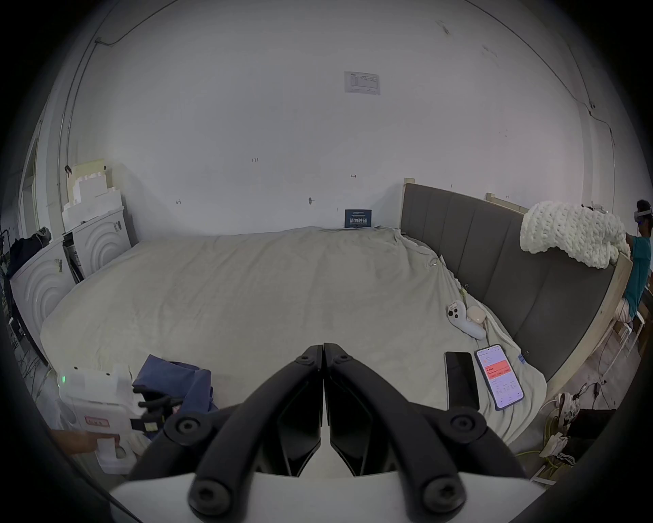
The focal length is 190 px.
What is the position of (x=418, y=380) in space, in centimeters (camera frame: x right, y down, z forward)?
(18.3, 23.8, 31.5)

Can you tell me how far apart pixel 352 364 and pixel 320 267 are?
0.641m

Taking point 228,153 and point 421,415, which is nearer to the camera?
point 421,415

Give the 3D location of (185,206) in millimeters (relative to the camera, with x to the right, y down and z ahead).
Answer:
(-1033, -406, 1125)

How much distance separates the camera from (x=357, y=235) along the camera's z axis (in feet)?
3.454

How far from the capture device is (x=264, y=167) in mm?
1075

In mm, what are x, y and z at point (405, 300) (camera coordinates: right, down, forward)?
(229, 111, 530)

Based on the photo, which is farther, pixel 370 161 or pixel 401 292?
pixel 370 161

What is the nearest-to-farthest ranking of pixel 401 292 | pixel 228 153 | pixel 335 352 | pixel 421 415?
pixel 421 415 → pixel 335 352 → pixel 401 292 → pixel 228 153

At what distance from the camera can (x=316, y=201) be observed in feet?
3.906

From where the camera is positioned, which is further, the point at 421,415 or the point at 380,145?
the point at 380,145

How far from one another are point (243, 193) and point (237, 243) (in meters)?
0.369

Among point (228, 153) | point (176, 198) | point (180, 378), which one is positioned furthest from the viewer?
point (176, 198)

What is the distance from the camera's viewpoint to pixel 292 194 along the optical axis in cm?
116.4

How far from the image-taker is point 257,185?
111.9 cm

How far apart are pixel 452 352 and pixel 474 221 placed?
0.419 m

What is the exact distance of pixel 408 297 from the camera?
0.540 m

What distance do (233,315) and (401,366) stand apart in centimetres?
44.7

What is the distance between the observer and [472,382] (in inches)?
10.82

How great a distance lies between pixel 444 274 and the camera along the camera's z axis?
603 mm

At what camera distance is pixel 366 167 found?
1.110 metres

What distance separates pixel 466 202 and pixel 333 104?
3.130 ft

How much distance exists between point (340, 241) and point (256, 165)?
0.724m
